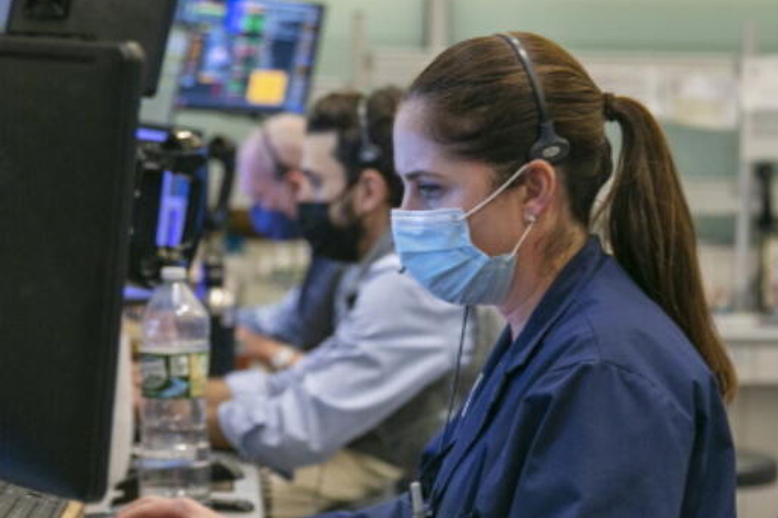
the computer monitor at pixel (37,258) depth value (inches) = 82.5
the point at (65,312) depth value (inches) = 82.9
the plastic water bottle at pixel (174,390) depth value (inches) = 139.5
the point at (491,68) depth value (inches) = 104.1
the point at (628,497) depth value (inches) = 93.3
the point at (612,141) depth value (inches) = 107.9
